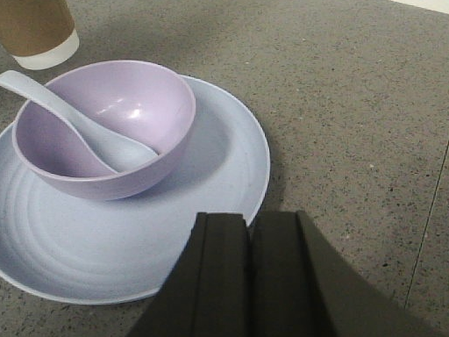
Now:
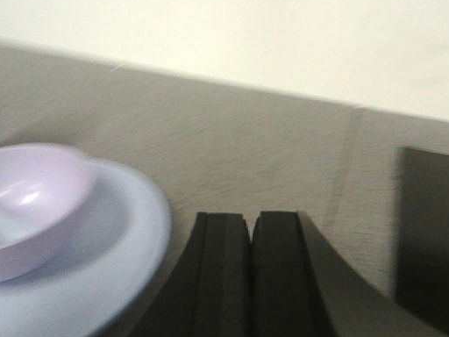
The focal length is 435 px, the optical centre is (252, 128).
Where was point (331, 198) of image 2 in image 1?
[446, 138]
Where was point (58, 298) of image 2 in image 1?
[167, 220]
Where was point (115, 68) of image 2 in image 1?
out of view
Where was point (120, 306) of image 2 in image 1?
hidden
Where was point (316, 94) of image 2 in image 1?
[429, 6]
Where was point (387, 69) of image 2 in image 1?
out of view
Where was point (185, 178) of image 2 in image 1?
[284, 100]
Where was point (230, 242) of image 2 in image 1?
on the gripper
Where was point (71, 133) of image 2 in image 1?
[163, 38]
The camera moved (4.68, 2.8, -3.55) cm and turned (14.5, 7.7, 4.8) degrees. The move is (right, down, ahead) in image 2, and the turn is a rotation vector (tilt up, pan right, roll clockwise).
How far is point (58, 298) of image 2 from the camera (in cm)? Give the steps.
Match in image 1: (167, 220)
Lens distortion: small
Corrected for the turn = (167, 220) rotated by (-14.5, -7.7, -4.8) degrees = (107, 361)
Shift in y = 361 - 298 = 63 px
Pixels from centre = 361 - 128 = 233 px
Depth = (focal length × move down - pixels from centre × move ahead) / shift = (435 × 2.8 - 233 × (-3.55)) / 63 = (1218 - (-827.15)) / 63 = 2045.15 / 63 = 32.5 cm
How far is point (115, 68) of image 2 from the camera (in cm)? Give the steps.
Match in image 1: out of view, so can't triangulate
Depth by eye ≈ 72.5 cm
